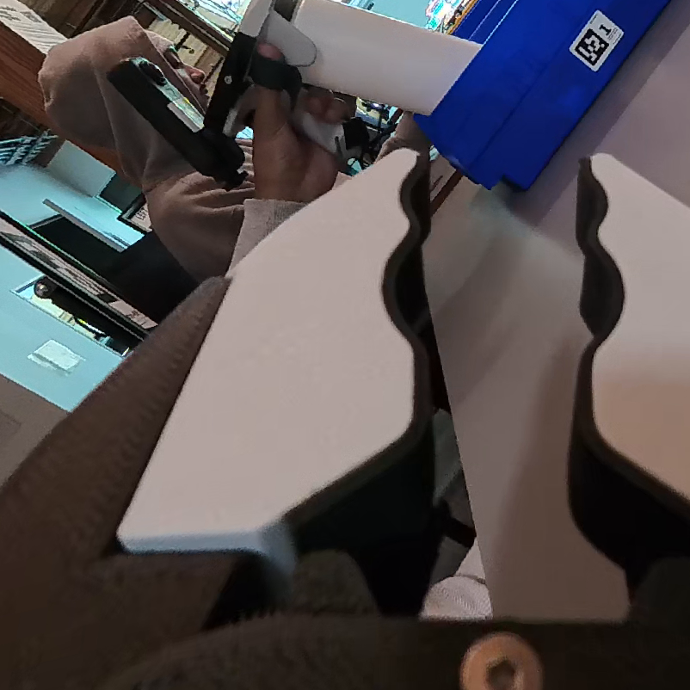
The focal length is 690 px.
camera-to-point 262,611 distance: 76mm
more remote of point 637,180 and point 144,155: point 144,155
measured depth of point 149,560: 73mm
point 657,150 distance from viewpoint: 349mm
